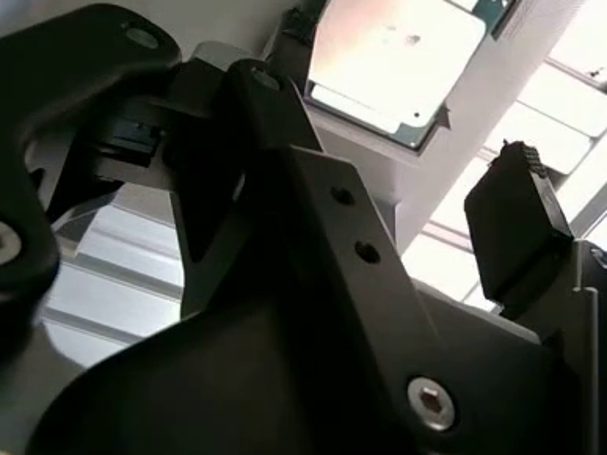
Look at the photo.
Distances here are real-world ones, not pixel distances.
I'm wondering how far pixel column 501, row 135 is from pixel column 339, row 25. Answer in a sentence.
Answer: Pixel column 501, row 135 lies at a distance from pixel column 339, row 25 of about 0.075 m.
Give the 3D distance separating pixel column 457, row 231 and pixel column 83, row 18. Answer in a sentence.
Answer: Pixel column 457, row 231 and pixel column 83, row 18 are 0.170 m apart.
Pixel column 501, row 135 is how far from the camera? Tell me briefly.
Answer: The depth at pixel column 501, row 135 is 0.209 m.
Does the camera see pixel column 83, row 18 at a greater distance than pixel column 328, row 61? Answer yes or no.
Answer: no
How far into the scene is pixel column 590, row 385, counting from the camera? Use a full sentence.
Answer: The distance between the camera and pixel column 590, row 385 comes out to 0.083 m.
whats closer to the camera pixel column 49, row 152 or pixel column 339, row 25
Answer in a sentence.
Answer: Between pixel column 49, row 152 and pixel column 339, row 25, the one closer to the camera is pixel column 49, row 152.
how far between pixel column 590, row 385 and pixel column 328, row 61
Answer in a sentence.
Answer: The direct distance between pixel column 590, row 385 and pixel column 328, row 61 works out to 0.120 m.
